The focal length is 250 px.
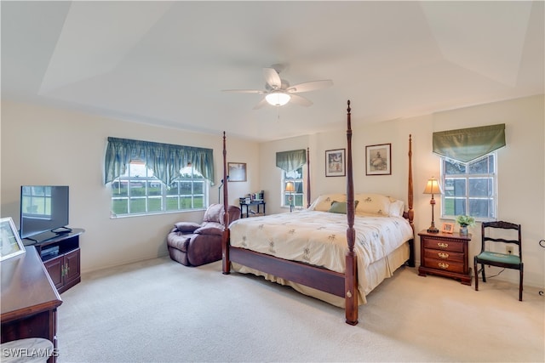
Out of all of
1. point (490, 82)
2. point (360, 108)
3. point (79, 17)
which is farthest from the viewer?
point (360, 108)

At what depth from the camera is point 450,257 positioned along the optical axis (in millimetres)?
3371

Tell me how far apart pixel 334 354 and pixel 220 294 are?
148cm

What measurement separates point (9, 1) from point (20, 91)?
1658mm

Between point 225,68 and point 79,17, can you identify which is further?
point 225,68

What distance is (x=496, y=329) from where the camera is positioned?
2.23m

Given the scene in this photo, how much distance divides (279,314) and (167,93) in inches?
124

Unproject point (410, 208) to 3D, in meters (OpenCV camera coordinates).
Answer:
(2.21, 0.43, 4.04)

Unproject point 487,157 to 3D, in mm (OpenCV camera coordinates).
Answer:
(3014, -334, 3553)

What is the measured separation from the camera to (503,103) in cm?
336

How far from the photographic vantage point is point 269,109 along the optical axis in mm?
4625

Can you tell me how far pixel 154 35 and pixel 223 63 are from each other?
2.39 ft

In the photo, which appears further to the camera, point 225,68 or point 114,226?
point 114,226

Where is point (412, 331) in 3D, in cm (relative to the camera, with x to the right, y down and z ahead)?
(123, 132, 223)

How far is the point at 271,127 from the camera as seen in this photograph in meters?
5.22

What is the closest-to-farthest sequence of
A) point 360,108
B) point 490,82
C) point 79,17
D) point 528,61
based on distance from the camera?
point 79,17 → point 528,61 → point 490,82 → point 360,108

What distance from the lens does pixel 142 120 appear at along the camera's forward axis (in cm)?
421

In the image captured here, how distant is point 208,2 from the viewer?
189 cm

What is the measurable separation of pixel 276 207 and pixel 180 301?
3.49 meters

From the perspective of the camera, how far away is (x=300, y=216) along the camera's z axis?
3992 millimetres

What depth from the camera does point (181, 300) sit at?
2.82 metres

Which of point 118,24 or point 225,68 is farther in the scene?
point 225,68

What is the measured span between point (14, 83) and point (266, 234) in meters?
3.25
